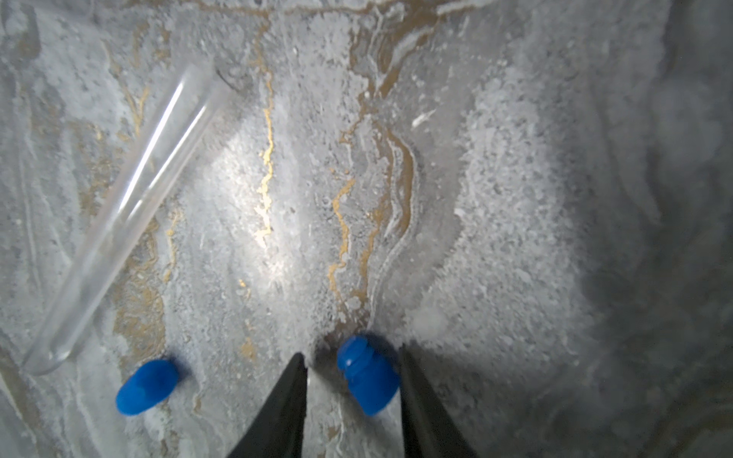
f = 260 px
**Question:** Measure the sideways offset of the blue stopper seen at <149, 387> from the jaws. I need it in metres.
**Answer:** 0.083 m to the left

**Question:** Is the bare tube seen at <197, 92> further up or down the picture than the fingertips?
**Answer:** Up

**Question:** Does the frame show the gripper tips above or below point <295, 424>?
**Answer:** Above

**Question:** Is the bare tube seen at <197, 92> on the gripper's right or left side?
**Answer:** Left

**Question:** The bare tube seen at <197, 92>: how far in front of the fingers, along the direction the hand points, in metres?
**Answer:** 0.038 m

